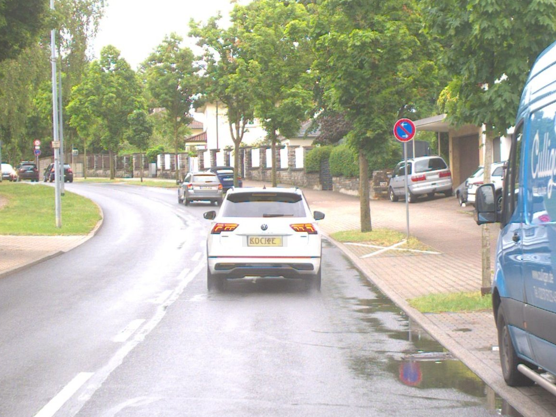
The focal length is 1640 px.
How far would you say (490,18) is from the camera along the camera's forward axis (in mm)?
21722

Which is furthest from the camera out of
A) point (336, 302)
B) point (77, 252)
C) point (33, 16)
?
point (77, 252)

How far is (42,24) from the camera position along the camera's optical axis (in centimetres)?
3540

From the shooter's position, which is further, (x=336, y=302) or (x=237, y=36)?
(x=237, y=36)

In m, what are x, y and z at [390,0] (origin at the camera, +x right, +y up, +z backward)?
(3.03, 5.53, -43.89)

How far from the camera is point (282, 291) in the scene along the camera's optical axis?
25979 millimetres

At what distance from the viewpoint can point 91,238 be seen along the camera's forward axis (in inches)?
1770

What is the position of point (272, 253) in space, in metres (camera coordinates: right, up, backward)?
(-0.08, -0.68, -24.74)

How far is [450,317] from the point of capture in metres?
20.2

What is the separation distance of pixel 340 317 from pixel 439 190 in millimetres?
44128

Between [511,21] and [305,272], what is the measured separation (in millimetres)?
5627

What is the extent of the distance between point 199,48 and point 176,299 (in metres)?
56.2

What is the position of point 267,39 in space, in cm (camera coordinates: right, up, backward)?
(-45, 707, -6926)

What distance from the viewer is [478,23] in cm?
2199

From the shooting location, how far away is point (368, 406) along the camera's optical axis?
12.1 m

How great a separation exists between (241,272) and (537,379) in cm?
1298

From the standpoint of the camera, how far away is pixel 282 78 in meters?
69.8

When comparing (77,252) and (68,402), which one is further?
(77,252)

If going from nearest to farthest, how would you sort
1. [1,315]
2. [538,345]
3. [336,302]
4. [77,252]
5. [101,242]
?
[538,345]
[1,315]
[336,302]
[77,252]
[101,242]

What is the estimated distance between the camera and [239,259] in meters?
24.8

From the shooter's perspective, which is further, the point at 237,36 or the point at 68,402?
the point at 237,36

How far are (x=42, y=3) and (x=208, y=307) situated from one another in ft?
47.1

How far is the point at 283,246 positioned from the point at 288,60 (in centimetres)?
4527
